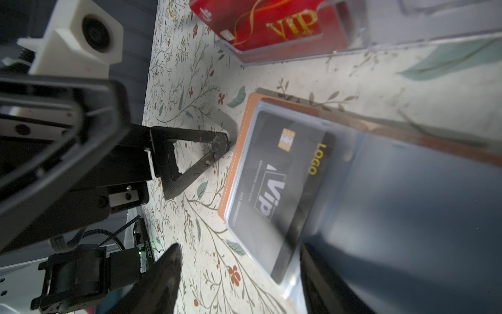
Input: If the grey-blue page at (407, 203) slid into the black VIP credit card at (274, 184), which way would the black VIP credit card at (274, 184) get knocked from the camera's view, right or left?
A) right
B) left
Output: B
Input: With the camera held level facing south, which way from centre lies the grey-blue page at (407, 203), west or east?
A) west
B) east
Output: A
